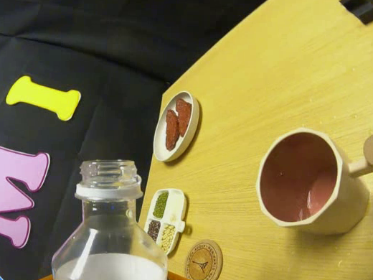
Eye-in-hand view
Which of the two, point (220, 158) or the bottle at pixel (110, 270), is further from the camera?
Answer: point (220, 158)
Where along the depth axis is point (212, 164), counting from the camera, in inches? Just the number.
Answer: 18
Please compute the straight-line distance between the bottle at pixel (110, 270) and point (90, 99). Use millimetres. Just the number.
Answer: 883
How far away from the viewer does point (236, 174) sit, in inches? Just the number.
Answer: 16
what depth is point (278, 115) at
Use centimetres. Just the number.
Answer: 37
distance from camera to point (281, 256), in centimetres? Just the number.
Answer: 24
